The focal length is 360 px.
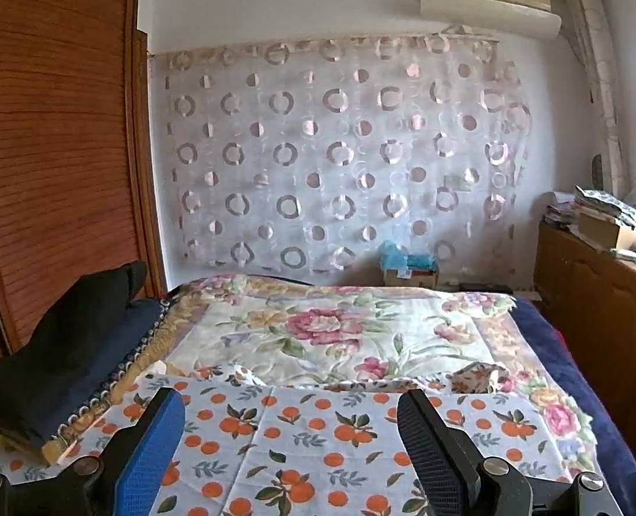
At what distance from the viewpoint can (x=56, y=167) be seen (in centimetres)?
81.2

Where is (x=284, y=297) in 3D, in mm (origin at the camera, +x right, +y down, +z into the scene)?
(-126, 148, 1354)

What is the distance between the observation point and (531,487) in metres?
0.061

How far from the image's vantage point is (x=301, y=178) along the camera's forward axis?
2025 millimetres

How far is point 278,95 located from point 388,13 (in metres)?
0.827

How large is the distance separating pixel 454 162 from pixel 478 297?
2.966 feet

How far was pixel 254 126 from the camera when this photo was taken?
1986 mm

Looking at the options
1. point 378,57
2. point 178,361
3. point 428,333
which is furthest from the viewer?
point 378,57

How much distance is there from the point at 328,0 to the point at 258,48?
1.691 feet

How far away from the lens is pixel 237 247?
2.174m

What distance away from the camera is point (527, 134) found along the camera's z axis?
1797 millimetres

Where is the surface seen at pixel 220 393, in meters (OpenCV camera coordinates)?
(-0.127, 0.175, 0.437)

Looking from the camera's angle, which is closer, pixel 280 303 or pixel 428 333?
pixel 428 333

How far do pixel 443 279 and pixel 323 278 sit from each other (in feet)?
2.309

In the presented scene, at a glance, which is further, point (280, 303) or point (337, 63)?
point (337, 63)

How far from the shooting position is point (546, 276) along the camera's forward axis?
184.1 cm

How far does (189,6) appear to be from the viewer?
1847 millimetres

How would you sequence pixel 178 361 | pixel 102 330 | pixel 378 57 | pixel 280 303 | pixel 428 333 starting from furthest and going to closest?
pixel 378 57
pixel 280 303
pixel 428 333
pixel 178 361
pixel 102 330

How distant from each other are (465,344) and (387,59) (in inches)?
62.29

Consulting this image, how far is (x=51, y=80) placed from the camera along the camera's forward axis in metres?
0.730

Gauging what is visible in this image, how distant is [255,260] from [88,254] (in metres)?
1.257

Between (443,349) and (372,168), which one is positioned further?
(372,168)

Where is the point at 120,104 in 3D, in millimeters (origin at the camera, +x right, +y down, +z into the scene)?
(-678, -570, 1066)
